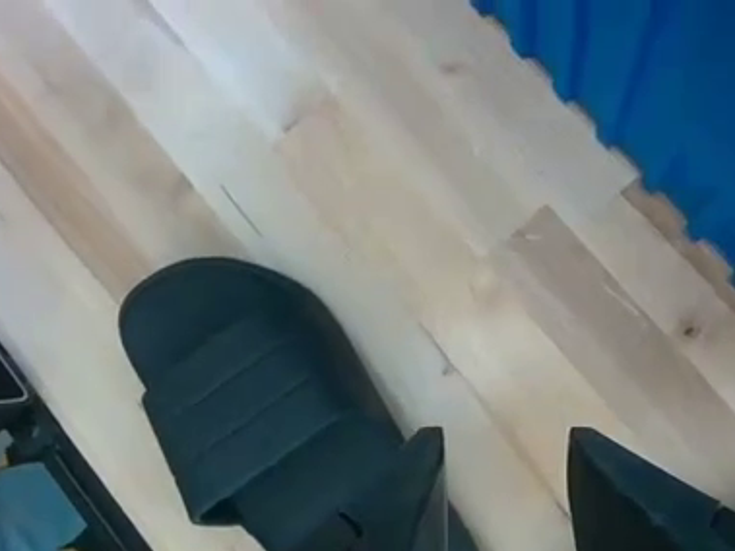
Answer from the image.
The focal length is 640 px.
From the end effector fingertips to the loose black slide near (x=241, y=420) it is seven inches.
